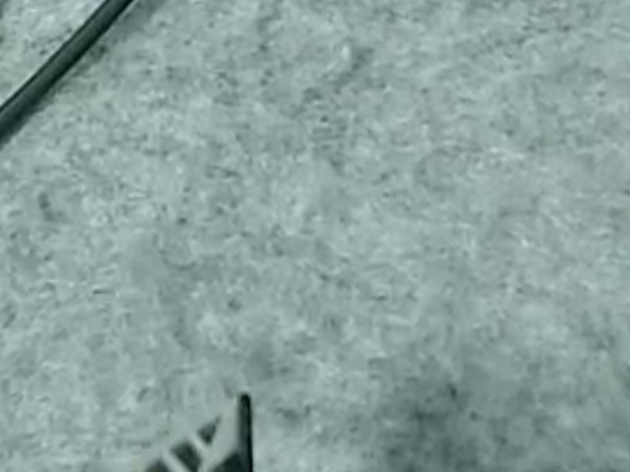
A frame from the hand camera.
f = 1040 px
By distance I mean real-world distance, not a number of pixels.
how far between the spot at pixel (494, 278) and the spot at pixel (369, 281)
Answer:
about 1.9 cm
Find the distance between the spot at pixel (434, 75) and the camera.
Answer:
about 16.4 cm
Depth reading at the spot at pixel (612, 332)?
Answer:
about 14.6 cm
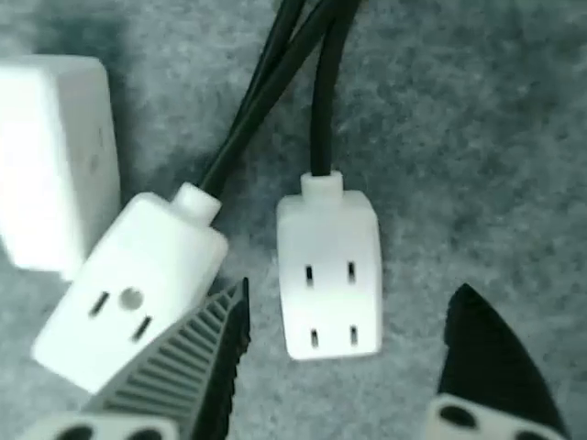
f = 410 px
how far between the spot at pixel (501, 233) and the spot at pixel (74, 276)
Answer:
about 13.4 cm
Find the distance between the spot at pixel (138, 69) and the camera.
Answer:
about 11.5 cm
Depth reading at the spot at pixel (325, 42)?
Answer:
about 11.2 cm
